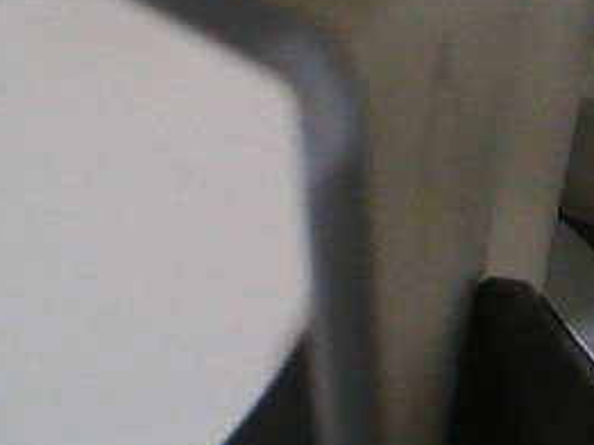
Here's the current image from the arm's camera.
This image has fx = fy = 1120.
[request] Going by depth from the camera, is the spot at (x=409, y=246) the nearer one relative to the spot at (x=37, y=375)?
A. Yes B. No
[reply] A
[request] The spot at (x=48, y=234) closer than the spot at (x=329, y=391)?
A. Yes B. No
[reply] B
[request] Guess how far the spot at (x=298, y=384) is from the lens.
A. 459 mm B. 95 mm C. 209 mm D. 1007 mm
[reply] B
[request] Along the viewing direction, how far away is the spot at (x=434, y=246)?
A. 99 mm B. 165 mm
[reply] A
